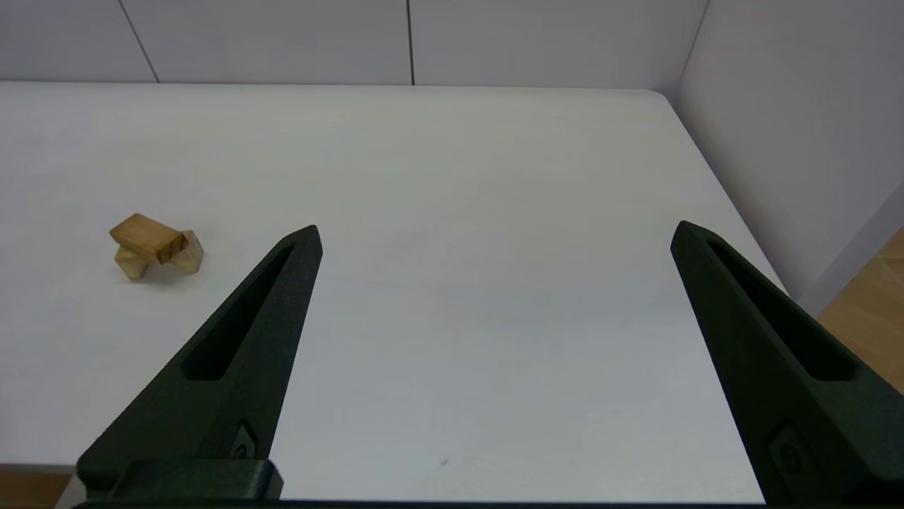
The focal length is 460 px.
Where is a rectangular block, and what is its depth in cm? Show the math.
Pixel: (139, 234)
Edge pixels: (138, 255), (155, 221)
Span in pixels = sqrt((155 - 138)**2 + (255 - 221)**2) = 38 px
Real span ~ 3.2 cm
Distance from the camera = focal length * real span / span in pixels = 460 * 3.2 / 38 = 38.7 cm
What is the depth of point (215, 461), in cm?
6.1
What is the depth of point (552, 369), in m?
0.34
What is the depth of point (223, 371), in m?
0.09
